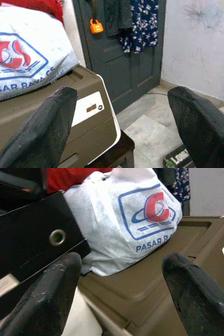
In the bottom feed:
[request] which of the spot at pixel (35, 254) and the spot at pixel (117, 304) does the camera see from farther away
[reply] The spot at pixel (117, 304)
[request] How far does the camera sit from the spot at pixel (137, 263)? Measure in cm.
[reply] 34.6 cm
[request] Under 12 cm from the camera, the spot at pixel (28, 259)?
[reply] No
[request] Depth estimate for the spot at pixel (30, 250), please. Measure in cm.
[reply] 20.5 cm
